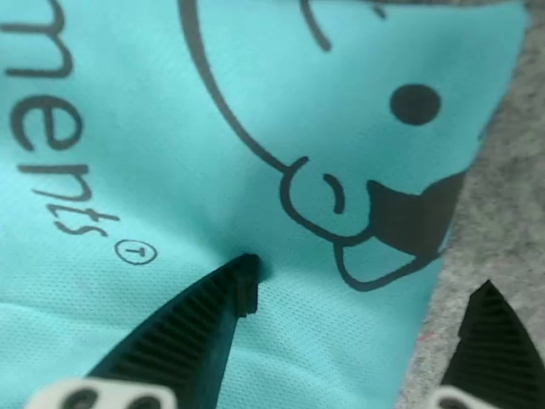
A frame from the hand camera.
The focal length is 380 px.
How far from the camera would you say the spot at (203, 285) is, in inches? Approximately 4.3 inches.
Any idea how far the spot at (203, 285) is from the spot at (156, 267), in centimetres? Approximately 3.3 centimetres.
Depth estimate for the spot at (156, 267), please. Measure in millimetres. Approximately 134 millimetres.
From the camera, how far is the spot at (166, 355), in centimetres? Approximately 8.7 centimetres.
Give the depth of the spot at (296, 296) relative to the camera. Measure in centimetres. Approximately 13.4 centimetres.
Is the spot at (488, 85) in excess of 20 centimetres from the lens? No.
